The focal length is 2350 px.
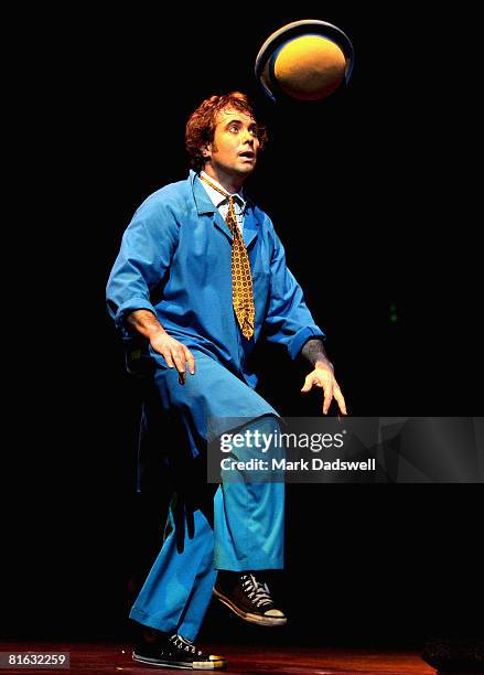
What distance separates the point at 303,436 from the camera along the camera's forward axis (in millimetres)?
6984

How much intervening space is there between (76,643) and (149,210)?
1211 millimetres

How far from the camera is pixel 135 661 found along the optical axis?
5.31 m

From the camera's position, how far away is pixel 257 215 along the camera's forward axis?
592 cm

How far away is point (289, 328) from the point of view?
229 inches

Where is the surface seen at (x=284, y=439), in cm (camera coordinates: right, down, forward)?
(11, 26, 597)

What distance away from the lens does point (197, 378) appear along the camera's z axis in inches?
207

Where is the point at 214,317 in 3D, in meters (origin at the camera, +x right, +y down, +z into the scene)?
(-0.06, -0.05, 5.49)

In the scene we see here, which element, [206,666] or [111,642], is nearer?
[206,666]

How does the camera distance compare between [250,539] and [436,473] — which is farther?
[436,473]

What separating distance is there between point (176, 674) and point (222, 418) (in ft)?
2.13

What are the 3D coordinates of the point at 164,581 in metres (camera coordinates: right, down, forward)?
(-0.18, 0.56, 5.34)

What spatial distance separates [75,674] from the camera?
15.2 ft

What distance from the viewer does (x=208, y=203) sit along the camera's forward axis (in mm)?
5656

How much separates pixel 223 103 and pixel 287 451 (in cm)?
113

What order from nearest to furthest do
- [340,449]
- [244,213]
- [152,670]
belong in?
[152,670] < [244,213] < [340,449]

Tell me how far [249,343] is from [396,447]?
9.25 feet

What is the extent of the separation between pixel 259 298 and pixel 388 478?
2.68 metres

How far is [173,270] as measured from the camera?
553cm

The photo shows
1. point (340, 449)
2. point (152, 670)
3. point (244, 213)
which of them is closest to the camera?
point (152, 670)

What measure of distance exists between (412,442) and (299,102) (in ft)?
8.20

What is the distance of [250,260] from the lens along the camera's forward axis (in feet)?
18.8

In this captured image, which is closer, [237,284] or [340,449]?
[237,284]
